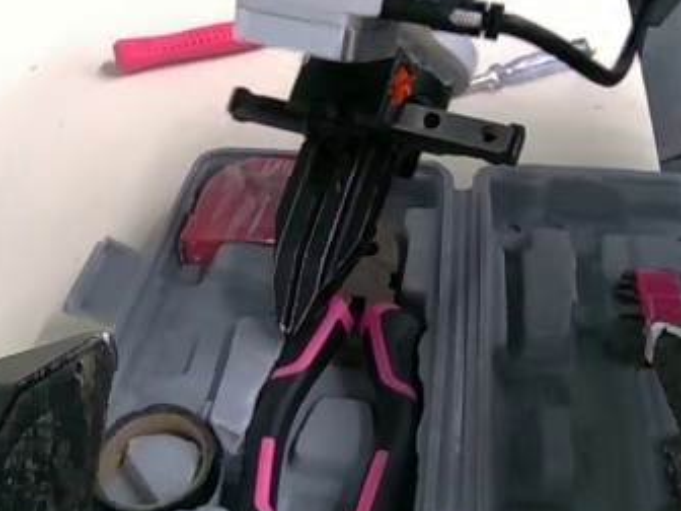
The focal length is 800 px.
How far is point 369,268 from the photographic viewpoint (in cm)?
31.4

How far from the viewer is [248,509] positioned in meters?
0.24

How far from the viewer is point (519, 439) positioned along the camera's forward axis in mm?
261

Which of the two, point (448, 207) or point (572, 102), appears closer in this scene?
point (448, 207)

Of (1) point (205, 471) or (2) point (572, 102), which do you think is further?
(2) point (572, 102)

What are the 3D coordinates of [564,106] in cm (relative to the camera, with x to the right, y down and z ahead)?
(11.7, -7.9, 42.7)

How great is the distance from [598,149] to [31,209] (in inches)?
10.85

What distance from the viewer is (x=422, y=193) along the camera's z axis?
353 mm

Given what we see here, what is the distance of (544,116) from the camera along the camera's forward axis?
42.1 centimetres

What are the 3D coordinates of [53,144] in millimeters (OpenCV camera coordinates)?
(-151, -58, 415)

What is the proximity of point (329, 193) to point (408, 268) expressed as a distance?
44mm

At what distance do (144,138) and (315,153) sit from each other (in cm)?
15.2

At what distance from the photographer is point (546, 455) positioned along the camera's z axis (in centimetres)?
25.6

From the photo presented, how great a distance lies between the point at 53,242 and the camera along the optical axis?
35.7 cm

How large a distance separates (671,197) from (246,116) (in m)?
0.18

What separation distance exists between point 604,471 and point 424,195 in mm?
145

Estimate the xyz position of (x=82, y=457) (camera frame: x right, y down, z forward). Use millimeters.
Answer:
(-29, 22, 88)

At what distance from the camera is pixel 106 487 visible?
0.821ft

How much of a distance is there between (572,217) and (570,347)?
0.08 m

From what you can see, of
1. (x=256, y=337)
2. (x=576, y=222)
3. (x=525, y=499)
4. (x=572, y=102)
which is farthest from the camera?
(x=572, y=102)

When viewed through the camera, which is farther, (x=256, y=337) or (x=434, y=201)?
(x=434, y=201)

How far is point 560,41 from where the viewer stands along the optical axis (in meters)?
0.26

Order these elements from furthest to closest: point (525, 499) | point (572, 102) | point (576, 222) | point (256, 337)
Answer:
point (572, 102), point (576, 222), point (256, 337), point (525, 499)
